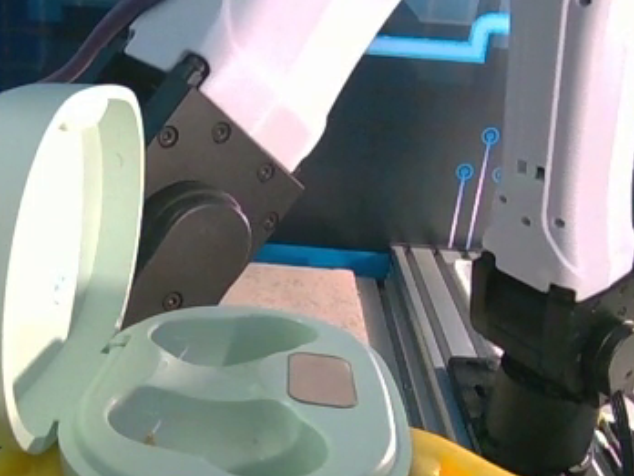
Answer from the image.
> Can you tell me whether the surface at (583, 37) or the surface at (521, 345) is closer to the camera?
[A] the surface at (521, 345)
[B] the surface at (583, 37)
[B]
> Between the surface at (274, 285) and the surface at (70, 453), what's the distance?
[A] 1148 mm
[B] 588 mm
[B]
> please estimate depth for the surface at (70, 453)
[A] 70 mm
[B] 126 mm
[A]
> How far back from the lens is the surface at (274, 285)?
[A] 658 mm
[B] 1175 mm
[A]
